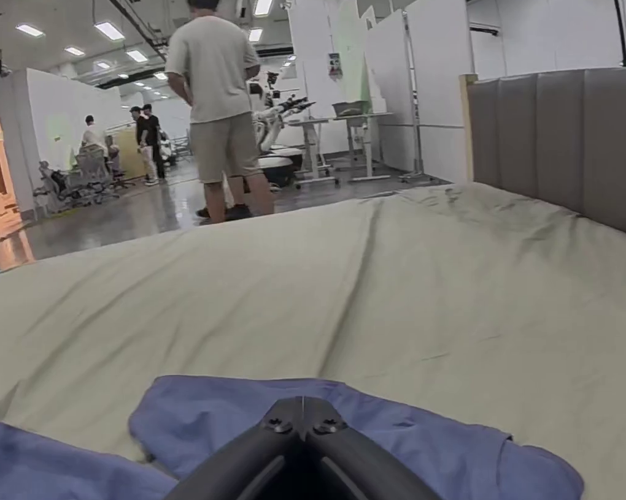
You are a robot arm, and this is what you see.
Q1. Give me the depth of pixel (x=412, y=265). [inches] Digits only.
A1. 22.5

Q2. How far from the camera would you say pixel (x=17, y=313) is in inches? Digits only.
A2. 21.9

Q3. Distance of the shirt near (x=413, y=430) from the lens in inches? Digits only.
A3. 9.7

